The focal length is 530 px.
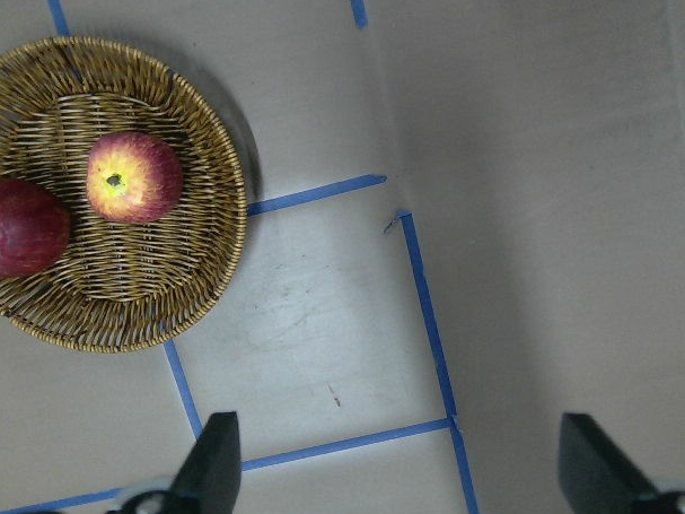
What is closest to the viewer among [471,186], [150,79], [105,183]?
[105,183]

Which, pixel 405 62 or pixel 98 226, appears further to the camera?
pixel 98 226

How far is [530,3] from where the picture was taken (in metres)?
0.407

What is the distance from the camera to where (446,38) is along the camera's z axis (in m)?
0.416

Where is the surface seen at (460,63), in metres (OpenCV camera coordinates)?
(0.095, -0.155, 0.420)

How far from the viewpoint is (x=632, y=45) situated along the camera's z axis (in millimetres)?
412

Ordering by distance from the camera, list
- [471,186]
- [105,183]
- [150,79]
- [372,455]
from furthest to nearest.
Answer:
[372,455] > [471,186] > [150,79] > [105,183]

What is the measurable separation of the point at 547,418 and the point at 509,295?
127 mm

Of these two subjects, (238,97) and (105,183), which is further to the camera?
(238,97)

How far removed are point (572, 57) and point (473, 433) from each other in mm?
340

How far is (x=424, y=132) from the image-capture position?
0.434 m

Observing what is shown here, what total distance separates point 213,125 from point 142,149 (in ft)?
0.182

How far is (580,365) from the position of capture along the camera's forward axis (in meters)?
0.476

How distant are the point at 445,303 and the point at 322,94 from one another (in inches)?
8.17

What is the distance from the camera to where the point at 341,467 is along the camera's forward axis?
50.8 cm

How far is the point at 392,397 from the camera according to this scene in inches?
19.24

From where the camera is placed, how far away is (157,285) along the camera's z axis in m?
0.467

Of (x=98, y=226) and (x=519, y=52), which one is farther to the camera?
(x=98, y=226)

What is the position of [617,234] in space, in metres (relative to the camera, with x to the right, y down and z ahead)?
(0.237, -0.019, 0.448)

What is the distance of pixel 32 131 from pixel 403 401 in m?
0.397

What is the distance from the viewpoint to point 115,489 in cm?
52.3

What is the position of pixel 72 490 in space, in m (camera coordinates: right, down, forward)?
(-0.267, 0.232, 0.525)
